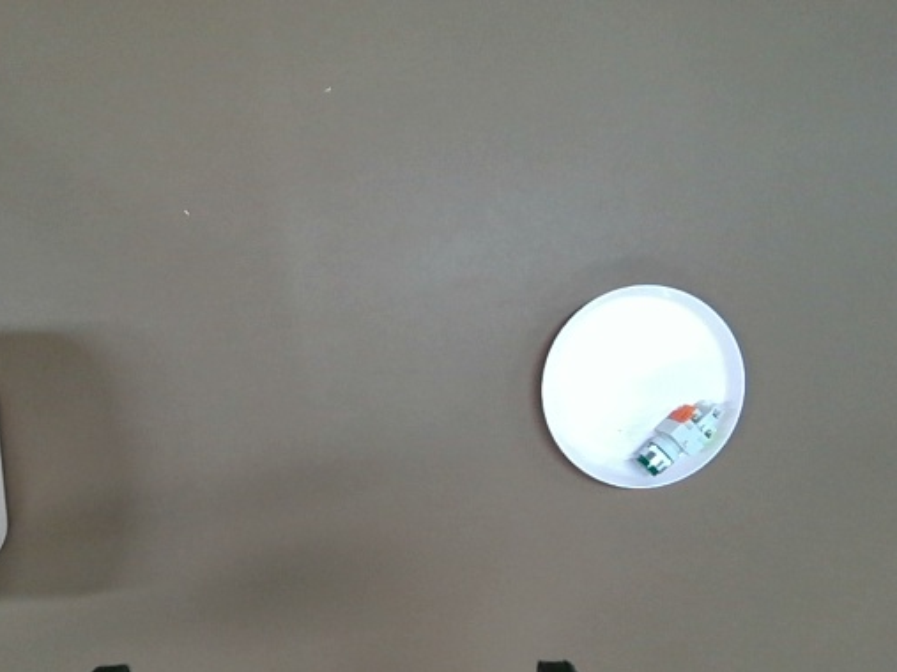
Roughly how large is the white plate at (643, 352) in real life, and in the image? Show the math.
Physical size ≈ 18.5 cm
Edges: (643, 285), (643, 487)
Size in the image = 487 − 285 = 202 px
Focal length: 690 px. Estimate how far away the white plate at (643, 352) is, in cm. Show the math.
Depth = focal length × physical size / size in the image = 690 × 18.5 / 202 = 63.2 cm
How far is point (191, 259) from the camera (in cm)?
62.5
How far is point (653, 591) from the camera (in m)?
0.659
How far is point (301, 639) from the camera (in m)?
0.667
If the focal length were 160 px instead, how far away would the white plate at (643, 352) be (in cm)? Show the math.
Depth = focal length × physical size / size in the image = 160 × 18.5 / 202 = 14.7 cm
